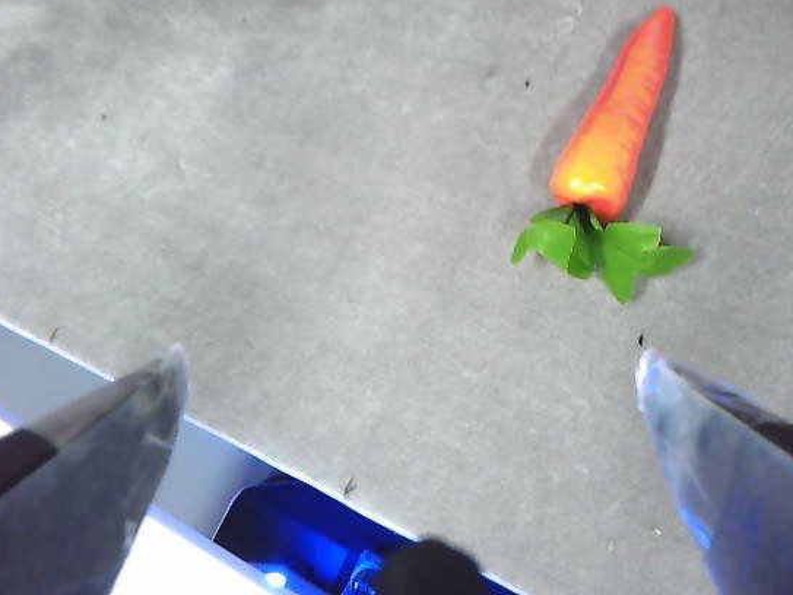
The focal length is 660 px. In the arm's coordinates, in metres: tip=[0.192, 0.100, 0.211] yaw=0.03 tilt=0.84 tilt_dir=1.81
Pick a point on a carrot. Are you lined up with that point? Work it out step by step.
Carrot: pixel (614, 136)
Going straight down, the gripper lands at: (511, 476)
Offset right in the image ≈ 0.064 m
Offset up in the image ≈ 0.156 m
Image right, in the arm's axes = (cos(yaw), sin(yaw)) = (cos(0.03), sin(0.03)) = (1.000, 0.030)
Image up, in the arm's axes = (-sin(yaw), cos(yaw)) = (-0.030, 1.000)
Move = offset right × image right + offset up × image up = 0.064 × (1.000, 0.030) + 0.156 × (-0.030, 1.000) = (0.059, 0.158) m
New position = tip + move = (0.192, 0.100) + (0.059, 0.158) = (0.251, 0.258) m
Length of the move = √(0.059² + 0.158²) = 0.169 m
Lined up (within 0.02 m)? 0.169 ≥ 0.02, so no
